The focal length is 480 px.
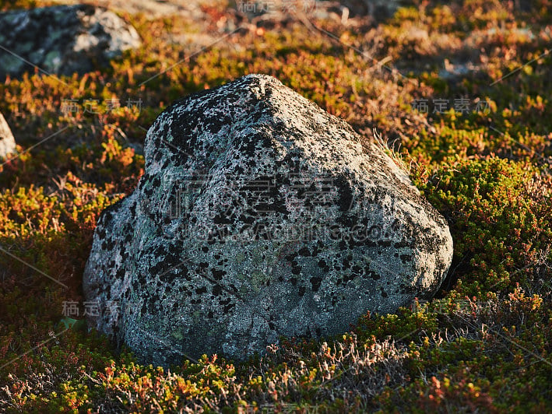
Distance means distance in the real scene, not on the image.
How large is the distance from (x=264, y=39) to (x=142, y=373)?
344 inches

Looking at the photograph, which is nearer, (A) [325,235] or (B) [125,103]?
(A) [325,235]

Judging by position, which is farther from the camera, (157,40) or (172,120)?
(157,40)

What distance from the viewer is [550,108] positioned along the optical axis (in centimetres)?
796

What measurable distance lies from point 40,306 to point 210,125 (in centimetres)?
279

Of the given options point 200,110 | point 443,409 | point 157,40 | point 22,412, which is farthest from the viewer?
point 157,40

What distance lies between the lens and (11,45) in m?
9.88

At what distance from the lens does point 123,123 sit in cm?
813

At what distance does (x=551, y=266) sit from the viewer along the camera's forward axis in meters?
4.71

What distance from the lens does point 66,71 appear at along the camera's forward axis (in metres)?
9.66

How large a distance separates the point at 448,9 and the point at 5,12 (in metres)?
10.8

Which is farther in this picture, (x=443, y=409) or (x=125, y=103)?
(x=125, y=103)

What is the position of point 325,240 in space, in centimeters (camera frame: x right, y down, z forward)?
(46, 31, 442)

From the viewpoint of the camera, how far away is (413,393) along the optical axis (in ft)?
11.5

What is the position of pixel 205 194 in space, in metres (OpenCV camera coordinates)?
(-0.66, -0.11, 4.54)

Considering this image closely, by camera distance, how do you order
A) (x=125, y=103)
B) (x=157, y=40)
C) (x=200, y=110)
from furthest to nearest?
(x=157, y=40) > (x=125, y=103) > (x=200, y=110)

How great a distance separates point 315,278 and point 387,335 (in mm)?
803

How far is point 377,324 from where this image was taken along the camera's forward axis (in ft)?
14.0

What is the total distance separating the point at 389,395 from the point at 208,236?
204 centimetres

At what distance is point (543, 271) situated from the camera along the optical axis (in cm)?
465

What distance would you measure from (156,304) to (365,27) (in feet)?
32.8

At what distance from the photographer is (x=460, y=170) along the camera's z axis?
577cm

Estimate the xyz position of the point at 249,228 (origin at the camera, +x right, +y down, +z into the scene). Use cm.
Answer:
(-24, 19, 437)
